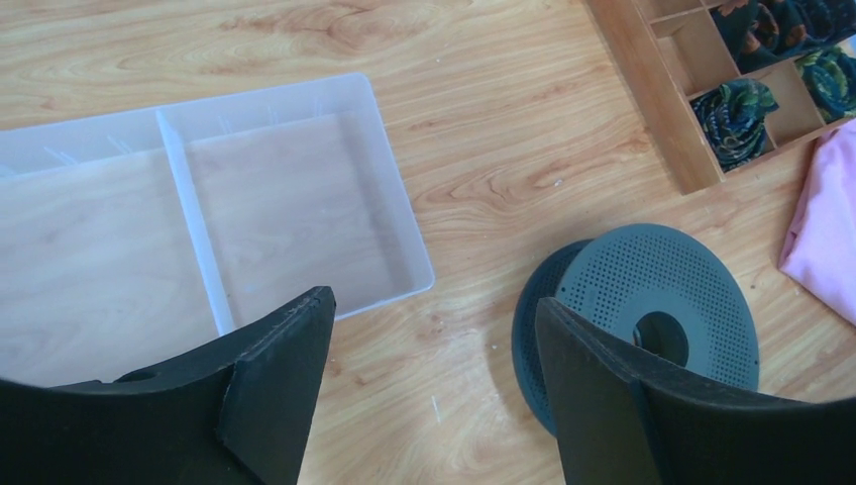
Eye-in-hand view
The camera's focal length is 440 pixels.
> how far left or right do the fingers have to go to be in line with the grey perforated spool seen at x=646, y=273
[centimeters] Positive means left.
-16.8
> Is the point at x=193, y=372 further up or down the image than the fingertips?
down
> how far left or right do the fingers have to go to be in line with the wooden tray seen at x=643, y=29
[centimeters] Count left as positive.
-20.1
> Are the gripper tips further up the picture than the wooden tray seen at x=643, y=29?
no
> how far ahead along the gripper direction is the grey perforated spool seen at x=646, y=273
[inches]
5.1
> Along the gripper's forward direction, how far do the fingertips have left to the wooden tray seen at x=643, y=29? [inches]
14.3
